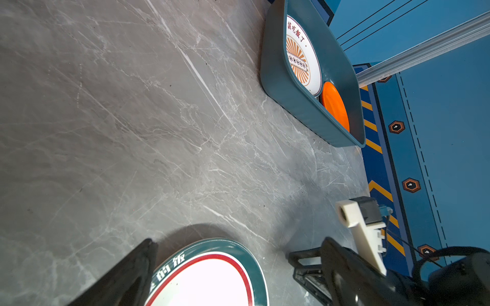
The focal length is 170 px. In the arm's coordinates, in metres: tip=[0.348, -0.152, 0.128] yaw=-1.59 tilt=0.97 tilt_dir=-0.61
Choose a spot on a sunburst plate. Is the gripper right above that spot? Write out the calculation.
Sunburst plate: at (302, 58)
Spot straight below the gripper: (167, 228)
Offset right in the picture: about 0.258 m
Offset up in the picture: about 0.328 m
Picture right, in the arm's axes = (cos(yaw), sin(yaw)) = (cos(-1.59), sin(-1.59)) = (-0.019, -1.000)
Picture up, in the arm's axes = (-sin(yaw), cos(yaw)) = (1.000, -0.019)
Move = offset right * picture right + offset up * picture up = 0.258 * (-0.019, -1.000) + 0.328 * (1.000, -0.019) = (0.323, -0.264) m
New position = tip + move = (0.348, -0.152) + (0.323, -0.264) = (0.671, -0.416) m
Distance to move = sqrt(0.323^2 + (-0.264)^2) = 0.417 m
Lined up (within 0.02 m)? 0.417 >= 0.02, so no
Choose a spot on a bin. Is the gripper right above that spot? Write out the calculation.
Bin: at (281, 87)
Spot straight below the gripper: (167, 228)
Offset right in the picture: about 0.152 m
Offset up in the picture: about 0.202 m
Picture right, in the arm's axes = (cos(yaw), sin(yaw)) = (cos(-1.59), sin(-1.59)) = (-0.019, -1.000)
Picture up, in the arm's axes = (-sin(yaw), cos(yaw)) = (1.000, -0.019)
Move = offset right * picture right + offset up * picture up = 0.152 * (-0.019, -1.000) + 0.202 * (1.000, -0.019) = (0.199, -0.156) m
New position = tip + move = (0.348, -0.152) + (0.199, -0.156) = (0.547, -0.308) m
Distance to move = sqrt(0.199^2 + (-0.156)^2) = 0.253 m
Lined up (within 0.02 m)? 0.253 >= 0.02, so no
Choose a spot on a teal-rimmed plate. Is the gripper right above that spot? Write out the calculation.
Teal-rimmed plate: at (212, 278)
Spot straight below the gripper: (167, 228)
Offset right in the picture: about 0.056 m
Offset up in the picture: about -0.053 m
Picture right, in the arm's axes = (cos(yaw), sin(yaw)) = (cos(-1.59), sin(-1.59)) = (-0.019, -1.000)
Picture up, in the arm's axes = (-sin(yaw), cos(yaw)) = (1.000, -0.019)
Move = offset right * picture right + offset up * picture up = 0.056 * (-0.019, -1.000) + (-0.053) * (1.000, -0.019) = (-0.054, -0.055) m
New position = tip + move = (0.348, -0.152) + (-0.054, -0.055) = (0.294, -0.207) m
Distance to move = sqrt((-0.054)^2 + (-0.055)^2) = 0.077 m
Lined up (within 0.02 m)? 0.077 >= 0.02, so no
